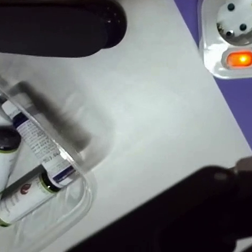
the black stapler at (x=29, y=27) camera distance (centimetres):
28
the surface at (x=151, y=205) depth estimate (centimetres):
11
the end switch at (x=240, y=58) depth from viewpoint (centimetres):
29
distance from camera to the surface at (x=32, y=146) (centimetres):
34
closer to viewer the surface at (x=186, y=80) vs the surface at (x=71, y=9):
surface at (x=71, y=9)
